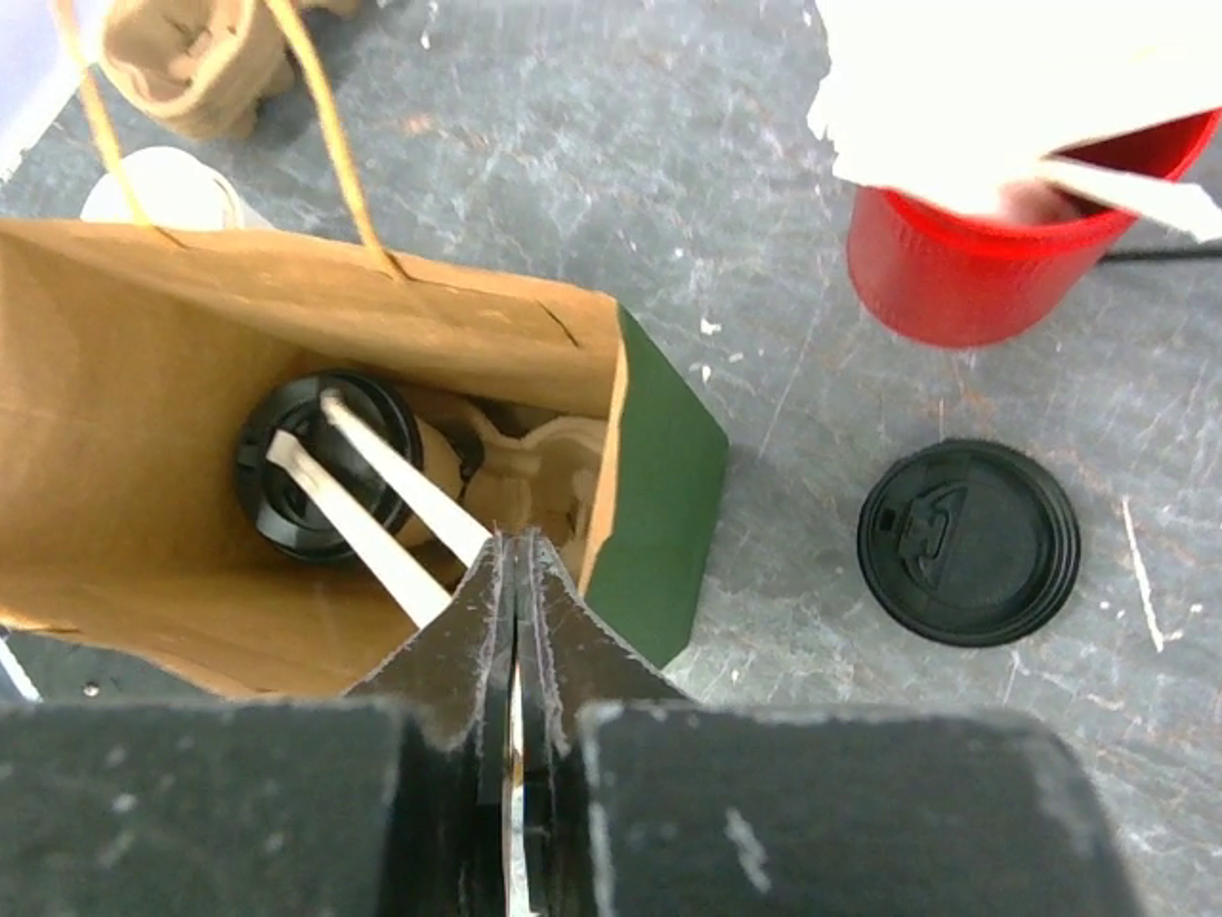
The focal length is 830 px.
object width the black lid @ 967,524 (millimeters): 93
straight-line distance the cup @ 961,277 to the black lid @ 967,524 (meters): 0.122
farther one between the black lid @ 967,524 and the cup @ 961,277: black lid
